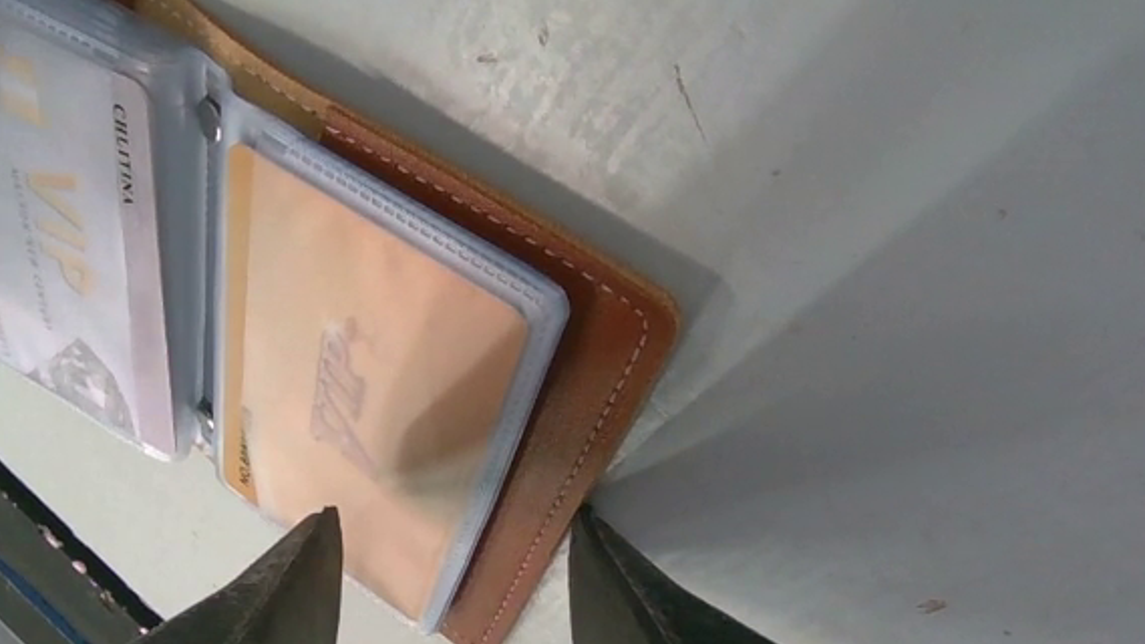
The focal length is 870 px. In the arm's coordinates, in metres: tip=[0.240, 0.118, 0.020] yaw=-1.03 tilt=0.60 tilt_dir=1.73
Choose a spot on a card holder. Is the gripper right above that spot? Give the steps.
Card holder: at (510, 465)
Spot straight below the gripper: (460, 521)
Error right in the image ~ 0.006 m
Error up in the image ~ 0.013 m
Image right, in the arm's axes = (cos(yaw), sin(yaw)) = (cos(-1.03), sin(-1.03)) = (0.515, -0.857)
Image up, in the arm's axes = (-sin(yaw), cos(yaw)) = (0.857, 0.515)
Move = error right * image right + error up * image up = 0.006 * (0.515, -0.857) + 0.013 * (0.857, 0.515) = (0.014, 0.002) m
Target = tip + move = (0.240, 0.118) + (0.014, 0.002) = (0.254, 0.120) m
Length of the move = sqrt(0.014**2 + 0.002**2) = 0.014 m
Lined up (within 0.02 m)? 0.014 < 0.02, so yes
